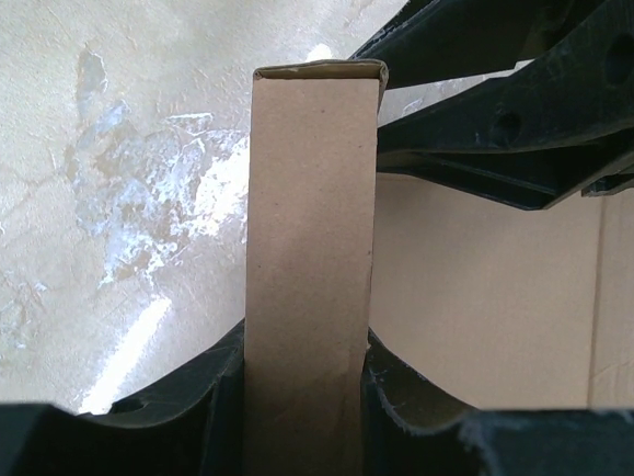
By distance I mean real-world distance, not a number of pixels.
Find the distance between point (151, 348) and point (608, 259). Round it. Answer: approximately 25 cm
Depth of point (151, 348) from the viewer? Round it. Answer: approximately 22 cm
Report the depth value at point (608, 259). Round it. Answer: approximately 23 cm
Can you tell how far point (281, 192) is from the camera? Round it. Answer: approximately 10 cm
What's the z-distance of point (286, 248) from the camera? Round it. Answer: approximately 10 cm
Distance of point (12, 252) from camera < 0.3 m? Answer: yes
